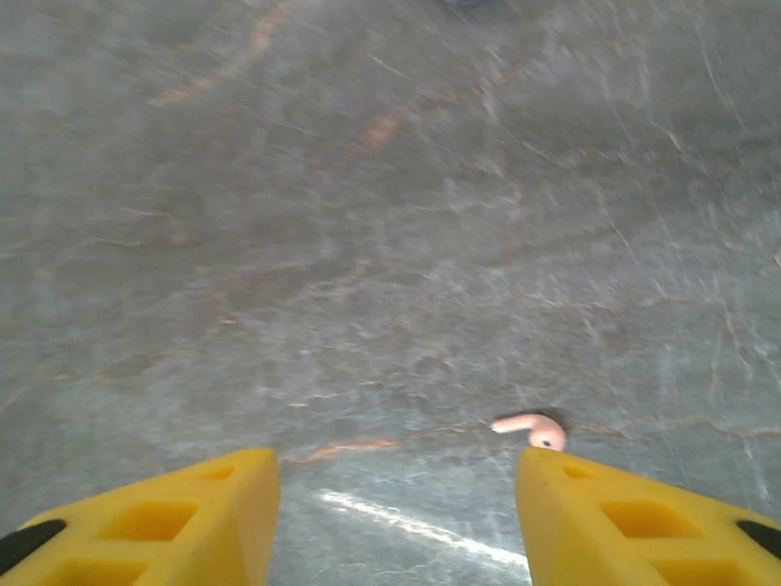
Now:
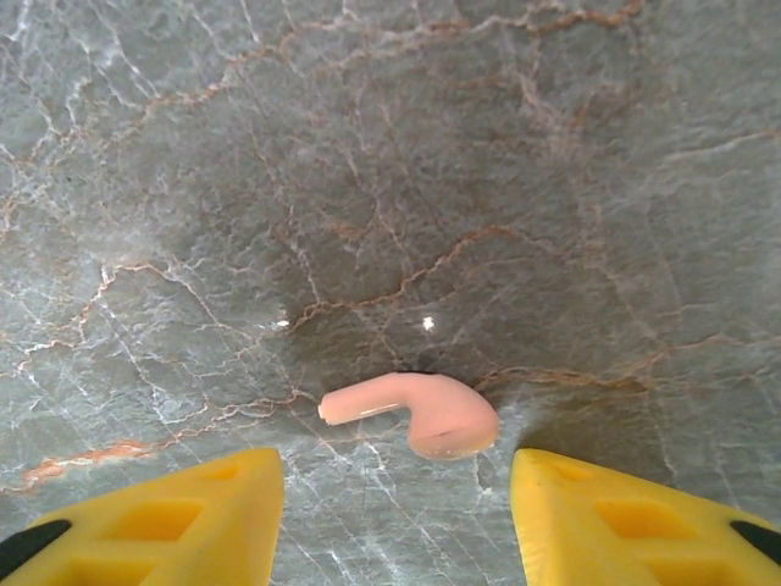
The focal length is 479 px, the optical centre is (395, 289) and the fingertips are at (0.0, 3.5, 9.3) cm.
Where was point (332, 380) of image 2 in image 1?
[498, 416]
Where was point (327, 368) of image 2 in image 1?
[498, 410]
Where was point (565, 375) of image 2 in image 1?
[593, 426]
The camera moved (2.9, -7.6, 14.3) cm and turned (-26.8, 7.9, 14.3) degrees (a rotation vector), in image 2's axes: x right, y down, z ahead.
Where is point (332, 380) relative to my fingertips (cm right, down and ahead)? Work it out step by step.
Match in image 1: (498, 416)
Lens distortion: small
With the camera's turn undone = (498, 416) rotated by (26.8, -7.9, -14.3) degrees = (429, 169)
Disparity in y = 169 - 380 = -211 px
Pixels from centre = 169 - 289 = -120 px
Depth = (focal length * move down - pixels from centre * move ahead) / disparity = (479 * (-7.6) - (-120) * 14.3) / (-211) = (-3640.4 - (-1716)) / (-211) = -1924.4 / (-211) = 9.1 cm
Right of the camera = (x - centre x) * depth / focal length = (332 - 395) * 9.1 / 479 = -1.2 cm
Down from the camera = (y - centre y) * depth / focal length = (380 - 289) * 9.1 / 479 = 1.7 cm
Offset = (right, down, depth) - fingertips = (-1.2, 1.7, 9.1) - (0.0, 3.5, 9.3) = (-1.2, -1.8, -0.2) cm
Is that point where the fingertips would close? maybe
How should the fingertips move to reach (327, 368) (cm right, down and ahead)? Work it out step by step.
Match in image 1: (498, 410)
Lens distortion: small
With the camera's turn undone = (498, 410) rotated by (26.8, -7.9, -14.3) degrees = (428, 163)
Disparity in y = 163 - 368 = -205 px
Pixels from centre = 163 - 289 = -126 px
Depth = (focal length * move down - pixels from centre * move ahead) / disparity = (479 * (-7.6) - (-126) * 14.3) / (-205) = (-3640.4 - (-1801.8)) / (-205) = -1838.6 / (-205) = 9.0 cm
Right of the camera = (x - centre x) * depth / focal length = (327 - 395) * 9.0 / 479 = -1.3 cm
Down from the camera = (y - centre y) * depth / focal length = (368 - 289) * 9.0 / 479 = 1.5 cm
Offset = (right, down, depth) - fingertips = (-1.3, 1.5, 9.0) - (0.0, 3.5, 9.3) = (-1.3, -2.0, -0.3) cm
Is that point where the fingertips would close? no
